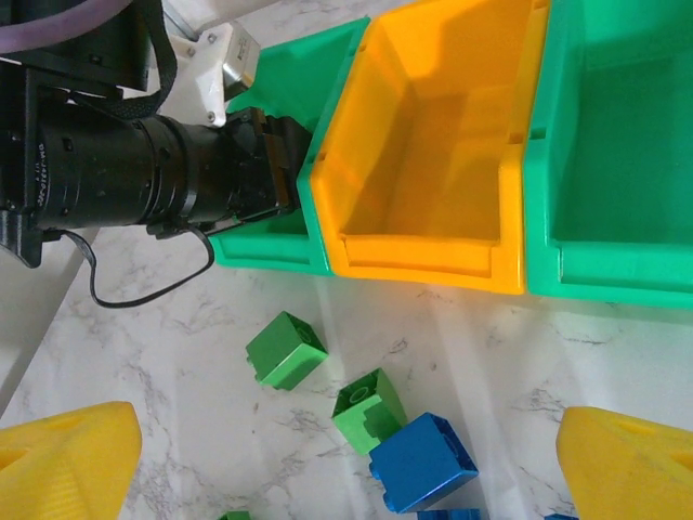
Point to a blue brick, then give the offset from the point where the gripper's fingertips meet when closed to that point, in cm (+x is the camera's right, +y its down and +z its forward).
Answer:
(423, 462), offset (3.7, 5.9, 11.0)

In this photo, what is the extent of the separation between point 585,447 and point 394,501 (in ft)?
0.47

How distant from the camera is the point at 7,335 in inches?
21.18

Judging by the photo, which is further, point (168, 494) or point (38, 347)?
point (38, 347)

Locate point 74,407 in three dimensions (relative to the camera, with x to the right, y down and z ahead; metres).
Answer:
(-0.270, 0.143, 0.418)

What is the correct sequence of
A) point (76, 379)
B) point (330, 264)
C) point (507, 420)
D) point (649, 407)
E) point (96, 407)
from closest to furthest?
point (96, 407), point (649, 407), point (507, 420), point (330, 264), point (76, 379)

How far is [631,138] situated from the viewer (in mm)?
245

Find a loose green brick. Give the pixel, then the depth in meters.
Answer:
(285,349), 0.275 meters

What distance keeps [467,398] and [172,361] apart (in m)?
0.26

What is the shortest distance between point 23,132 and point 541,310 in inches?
10.01

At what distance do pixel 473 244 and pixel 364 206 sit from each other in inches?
3.70

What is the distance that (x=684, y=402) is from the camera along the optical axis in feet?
0.62

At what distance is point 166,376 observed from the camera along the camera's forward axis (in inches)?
14.52

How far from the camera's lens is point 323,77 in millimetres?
358

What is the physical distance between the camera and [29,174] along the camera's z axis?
161 mm

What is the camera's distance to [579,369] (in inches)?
8.42

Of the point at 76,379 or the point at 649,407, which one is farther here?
the point at 76,379

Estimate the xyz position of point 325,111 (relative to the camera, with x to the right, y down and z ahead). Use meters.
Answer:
(-0.013, -0.098, 0.274)

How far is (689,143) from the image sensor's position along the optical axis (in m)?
0.23
